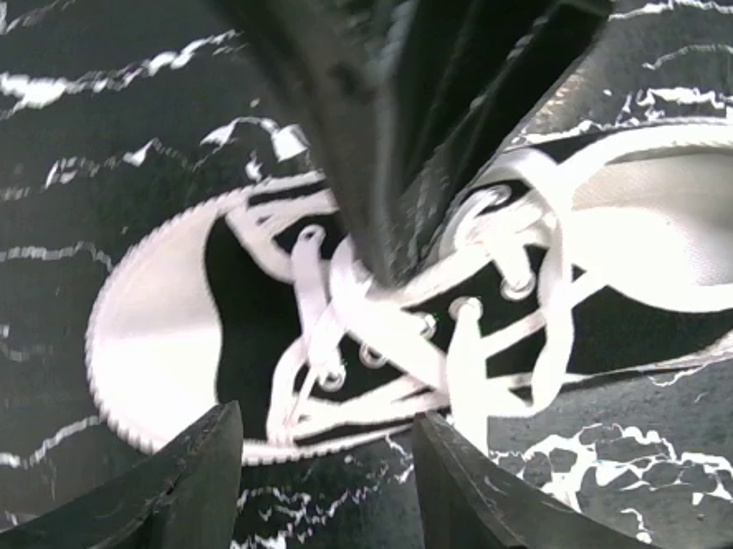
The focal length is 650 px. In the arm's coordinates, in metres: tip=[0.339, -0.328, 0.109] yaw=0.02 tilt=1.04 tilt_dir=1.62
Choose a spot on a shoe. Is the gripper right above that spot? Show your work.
Shoe: at (670, 247)
Spot straight below the gripper: (343, 436)
Offset right in the image ≈ 0.107 m
Offset up in the image ≈ 0.062 m
Image right, in the arm's axes = (cos(yaw), sin(yaw)) = (cos(0.02), sin(0.02)) = (1.000, 0.020)
Image up, in the arm's axes = (-sin(yaw), cos(yaw)) = (-0.020, 1.000)
Move = offset right × image right + offset up × image up = 0.107 × (1.000, 0.020) + 0.062 × (-0.020, 1.000) = (0.106, 0.064) m
New position = tip + move = (0.339, -0.328) + (0.106, 0.064) = (0.445, -0.264) m
Length of the move = √(0.106² + 0.064²) = 0.124 m
Lined up (within 0.02 m)? 0.124 ≥ 0.02, so no
